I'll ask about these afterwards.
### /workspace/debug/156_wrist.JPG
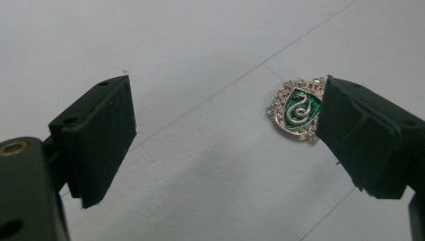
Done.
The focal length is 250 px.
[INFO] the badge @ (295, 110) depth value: 0.142 metres.
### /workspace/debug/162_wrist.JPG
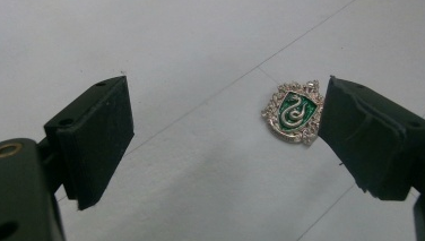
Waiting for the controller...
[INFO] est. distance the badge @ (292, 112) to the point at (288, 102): 0.007 metres.
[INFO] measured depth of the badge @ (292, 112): 0.144 metres.
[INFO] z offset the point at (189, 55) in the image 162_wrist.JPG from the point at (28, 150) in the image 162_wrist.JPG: 0.119 metres.
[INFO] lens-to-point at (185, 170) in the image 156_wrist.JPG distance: 0.140 metres.
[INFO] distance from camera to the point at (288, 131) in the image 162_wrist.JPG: 0.143 metres.
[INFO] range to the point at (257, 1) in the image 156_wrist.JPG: 0.208 metres.
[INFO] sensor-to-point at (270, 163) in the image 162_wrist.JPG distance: 0.139 metres.
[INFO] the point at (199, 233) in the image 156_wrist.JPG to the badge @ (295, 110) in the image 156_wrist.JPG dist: 0.085 metres.
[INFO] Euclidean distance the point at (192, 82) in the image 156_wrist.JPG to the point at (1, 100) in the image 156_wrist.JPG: 0.141 metres.
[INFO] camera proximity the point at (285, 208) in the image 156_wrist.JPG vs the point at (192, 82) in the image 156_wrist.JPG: The point at (285, 208) in the image 156_wrist.JPG.
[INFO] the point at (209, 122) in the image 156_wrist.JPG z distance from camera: 0.154 metres.
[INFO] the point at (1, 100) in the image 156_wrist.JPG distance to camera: 0.176 metres.
